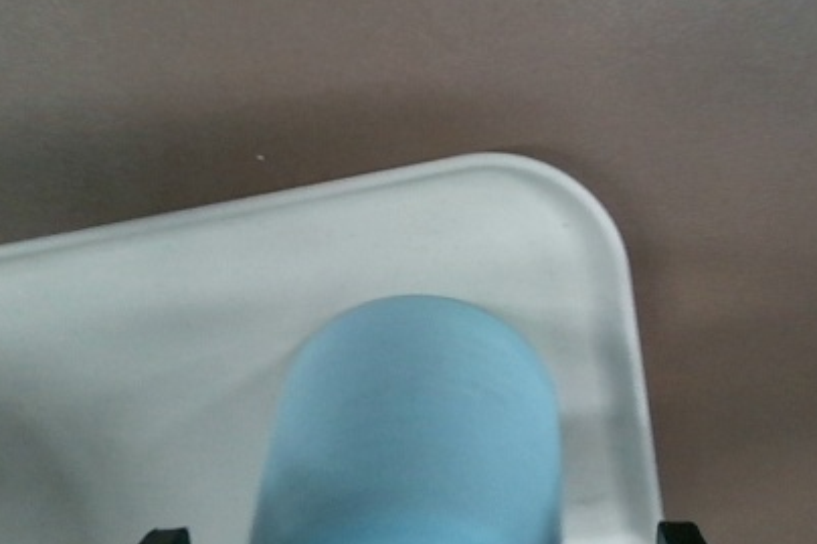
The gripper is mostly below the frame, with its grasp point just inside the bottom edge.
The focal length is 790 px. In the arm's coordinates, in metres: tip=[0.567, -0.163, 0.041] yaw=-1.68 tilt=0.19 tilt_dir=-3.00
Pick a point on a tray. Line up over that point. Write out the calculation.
Tray: pixel (63, 395)
Spot straight below the gripper: (428, 539)
Gap right in the picture ≈ -0.095 m
Gap up in the picture ≈ 0.013 m
Picture right, in the arm's axes = (cos(yaw), sin(yaw)) = (cos(-1.68), sin(-1.68)) = (-0.109, -0.994)
Picture up, in the arm's axes = (-sin(yaw), cos(yaw)) = (0.994, -0.109)
Move = gap right · picture right + gap up · picture up = -0.095 · (-0.109, -0.994) + 0.013 · (0.994, -0.109) = (0.023, 0.093) m
Target = tip + move = (0.567, -0.163) + (0.023, 0.093) = (0.590, -0.070) m
Distance to move = √(0.023² + 0.093²) = 0.096 m
Lined up before moving (within 0.02 m)? 0.096 ≥ 0.02, so no
